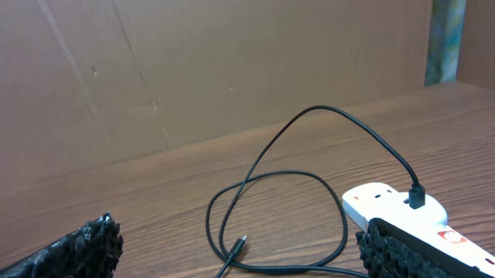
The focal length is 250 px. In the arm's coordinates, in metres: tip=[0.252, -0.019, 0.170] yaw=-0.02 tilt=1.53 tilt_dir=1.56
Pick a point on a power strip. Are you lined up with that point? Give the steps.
Power strip: at (385, 205)
Spot straight below the gripper: below the picture
Gap right in the picture ≈ 0.117 m
Gap up in the picture ≈ 0.132 m
Picture right, in the arm's axes = (cos(yaw), sin(yaw)) = (cos(-0.02), sin(-0.02)) = (1.000, -0.020)
Picture up, in the arm's axes = (-sin(yaw), cos(yaw)) = (0.020, 1.000)
Move = gap right × picture right + gap up × picture up = 0.117 × (1.000, -0.020) + 0.132 × (0.020, 1.000) = (0.120, 0.130) m
Target = tip + move = (0.252, -0.019) + (0.120, 0.130) = (0.372, 0.111) m
Distance to move = √(0.120² + 0.130²) = 0.177 m
Lined up (within 0.02 m)? 0.177 ≥ 0.02, so no
